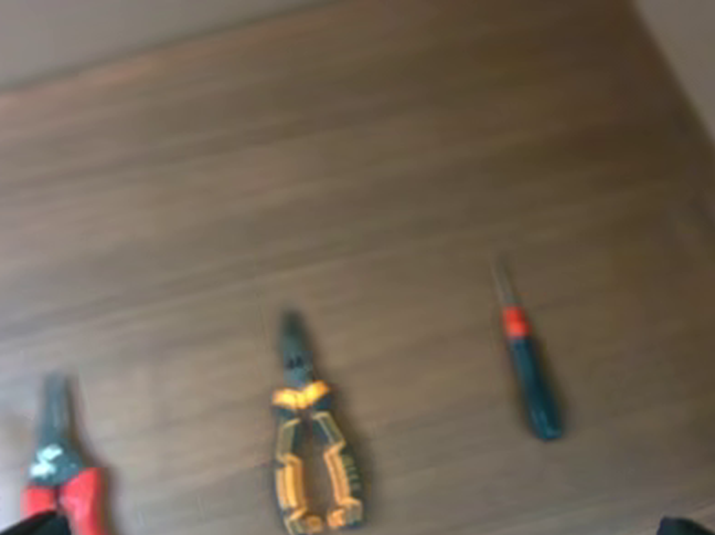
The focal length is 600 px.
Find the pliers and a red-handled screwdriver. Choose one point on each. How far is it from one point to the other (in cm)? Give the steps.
Pliers: at (64, 477), depth ≈ 40.8 cm
Red-handled screwdriver: at (540, 400), depth ≈ 42.0 cm
Difference across the image ≈ 33.6 cm
Depth difference = 42.0 - 40.8 = 1.2 cm
Distance = sqrt(difference across the image^2 + depth difference^2) = sqrt(33.6^2 + 1.2^2) = 33.6 cm
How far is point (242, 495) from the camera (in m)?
0.414
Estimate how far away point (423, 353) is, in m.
0.443
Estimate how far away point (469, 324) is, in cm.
44.9
